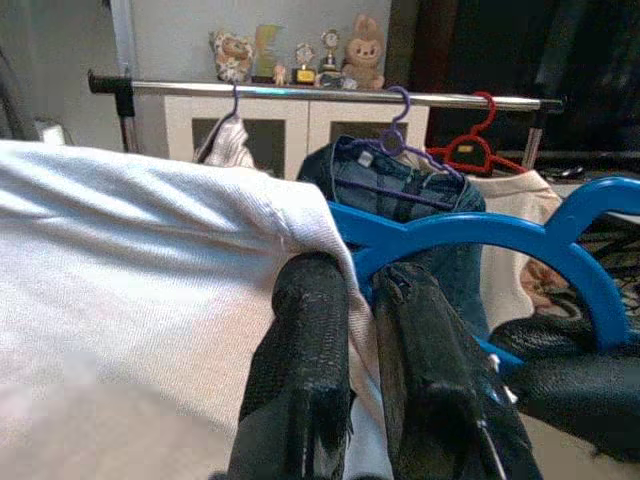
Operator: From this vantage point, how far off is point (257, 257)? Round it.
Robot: Approx. 10 cm.
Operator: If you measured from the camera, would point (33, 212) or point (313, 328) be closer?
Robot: Point (313, 328).
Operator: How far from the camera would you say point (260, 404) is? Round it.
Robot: Approx. 6 cm.
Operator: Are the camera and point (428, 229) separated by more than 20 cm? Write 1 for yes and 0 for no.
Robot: 0
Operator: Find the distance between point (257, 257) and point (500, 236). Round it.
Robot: Approx. 6 cm.
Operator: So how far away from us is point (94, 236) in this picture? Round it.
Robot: Approx. 11 cm.
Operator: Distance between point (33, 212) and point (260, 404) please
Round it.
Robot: Approx. 9 cm.
